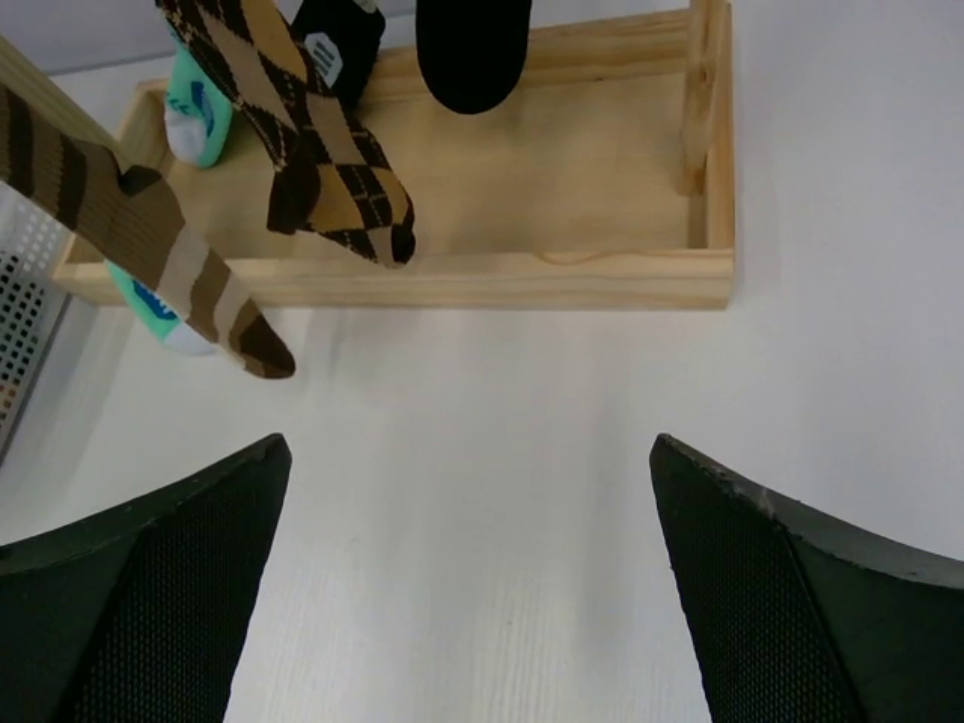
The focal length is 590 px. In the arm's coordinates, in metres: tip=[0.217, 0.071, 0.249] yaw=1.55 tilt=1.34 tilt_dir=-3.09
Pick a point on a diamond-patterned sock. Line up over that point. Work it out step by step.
Diamond-patterned sock: at (320, 146)
Going straight down, the gripper lands at: (575, 568)
Error right in the picture ≈ -0.082 m
Error up in the picture ≈ 0.160 m
Picture right, in the arm's axes = (cos(yaw), sin(yaw)) = (cos(1.55), sin(1.55)) = (0.021, 1.000)
Picture up, in the arm's axes = (-sin(yaw), cos(yaw)) = (-1.000, 0.021)
Move = error right × picture right + error up × picture up = -0.082 × (0.021, 1.000) + 0.160 × (-1.000, 0.021) = (-0.162, -0.079) m
New position = tip + move = (0.217, 0.071) + (-0.162, -0.079) = (0.055, -0.008) m
Distance to move = √((-0.162)² + (-0.079)²) = 0.180 m
Already lined up (within 0.02 m)? 0.180 ≥ 0.02, so no
